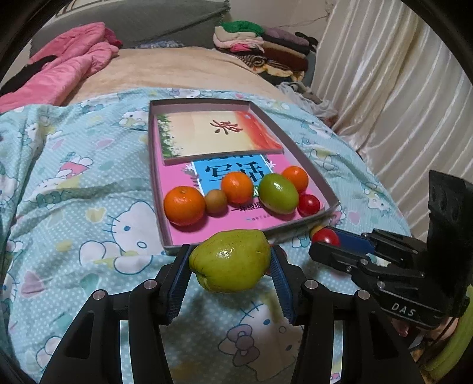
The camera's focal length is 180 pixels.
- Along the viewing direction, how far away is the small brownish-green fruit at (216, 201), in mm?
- ~190 mm
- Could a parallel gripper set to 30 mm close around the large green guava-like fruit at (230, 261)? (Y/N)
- N
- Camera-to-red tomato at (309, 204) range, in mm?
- ~214 mm
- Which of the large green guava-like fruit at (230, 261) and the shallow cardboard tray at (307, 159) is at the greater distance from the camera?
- The shallow cardboard tray
